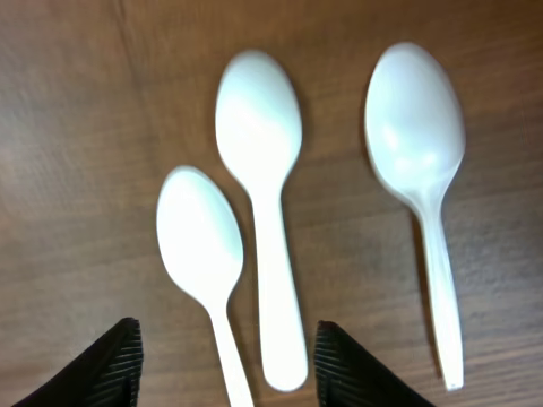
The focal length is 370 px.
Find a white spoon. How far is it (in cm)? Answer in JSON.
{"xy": [257, 107], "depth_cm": 14.5}
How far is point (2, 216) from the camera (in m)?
0.17
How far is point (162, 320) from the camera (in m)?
0.18
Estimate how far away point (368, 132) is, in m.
0.15
